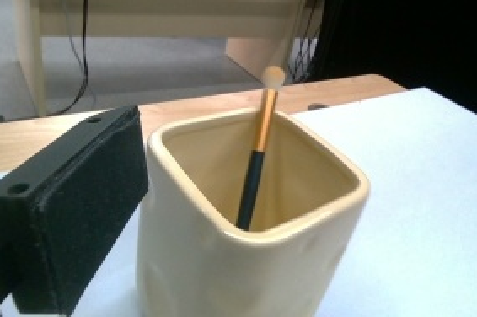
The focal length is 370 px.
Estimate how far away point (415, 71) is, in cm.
140.4
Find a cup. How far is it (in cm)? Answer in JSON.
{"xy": [218, 270], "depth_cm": 13.1}
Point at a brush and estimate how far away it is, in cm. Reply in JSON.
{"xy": [273, 76], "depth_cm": 21.4}
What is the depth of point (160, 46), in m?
2.320
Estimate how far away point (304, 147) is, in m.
0.200
